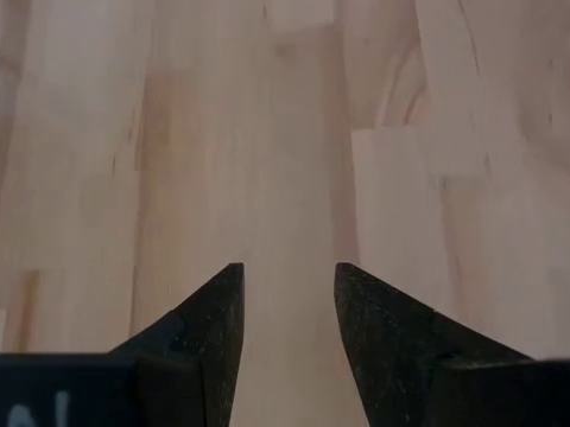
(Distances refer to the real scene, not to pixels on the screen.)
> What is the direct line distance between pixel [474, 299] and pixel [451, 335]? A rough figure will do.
Roughly 0.16 meters.
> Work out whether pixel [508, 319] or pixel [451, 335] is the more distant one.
Pixel [508, 319].
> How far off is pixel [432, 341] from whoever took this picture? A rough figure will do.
Roughly 0.06 meters.
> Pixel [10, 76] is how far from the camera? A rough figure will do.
Roughly 0.29 meters.
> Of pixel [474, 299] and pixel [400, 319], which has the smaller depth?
Pixel [400, 319].
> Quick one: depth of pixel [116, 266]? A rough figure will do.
Roughly 0.24 meters.
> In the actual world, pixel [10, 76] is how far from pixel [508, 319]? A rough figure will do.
Roughly 0.39 meters.
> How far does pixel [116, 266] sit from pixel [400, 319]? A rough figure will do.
Roughly 0.21 meters.
